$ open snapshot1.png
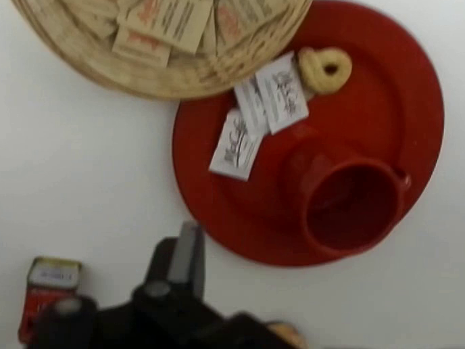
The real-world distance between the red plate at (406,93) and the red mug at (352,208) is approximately 12.0 cm.
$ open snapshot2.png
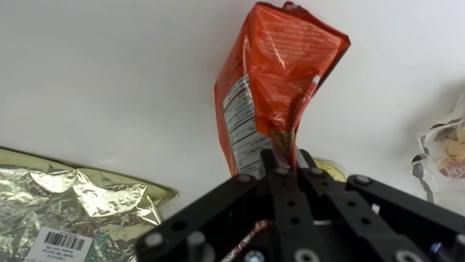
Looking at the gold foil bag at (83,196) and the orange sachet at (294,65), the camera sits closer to the orange sachet.
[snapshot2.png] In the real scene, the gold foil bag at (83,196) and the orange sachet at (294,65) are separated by 33.5 cm, point to point.
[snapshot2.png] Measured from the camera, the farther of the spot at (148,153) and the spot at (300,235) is the spot at (148,153).
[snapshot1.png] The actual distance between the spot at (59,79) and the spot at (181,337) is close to 37.0 cm.
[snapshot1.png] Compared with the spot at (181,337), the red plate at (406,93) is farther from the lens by 36.7 cm.
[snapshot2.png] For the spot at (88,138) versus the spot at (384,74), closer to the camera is the spot at (384,74).
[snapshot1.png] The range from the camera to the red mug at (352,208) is 46.8 cm.
